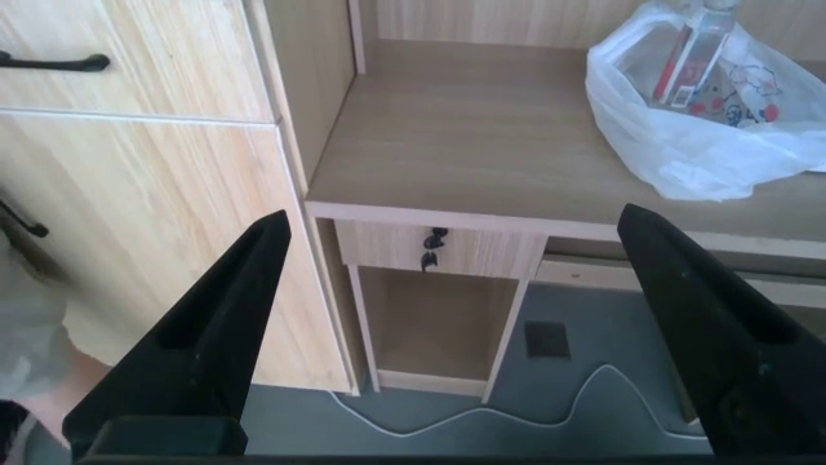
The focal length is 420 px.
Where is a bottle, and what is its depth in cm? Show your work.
Location: (710, 21)
Edges: (676, 41), (716, 60)
Apparent size = √((716 − 676)² + (60 − 41)²) = 44 px
True size ≈ 5.3 cm
Distance from the camera = focal length × true size / apparent size = 420 × 5.3 / 44 = 50.6 cm
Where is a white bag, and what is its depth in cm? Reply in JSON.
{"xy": [704, 159], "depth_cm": 46.3}
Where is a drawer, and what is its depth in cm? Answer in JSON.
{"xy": [182, 71], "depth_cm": 38.2}
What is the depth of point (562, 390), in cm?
97.8
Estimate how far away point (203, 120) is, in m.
0.418
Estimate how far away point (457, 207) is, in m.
0.491
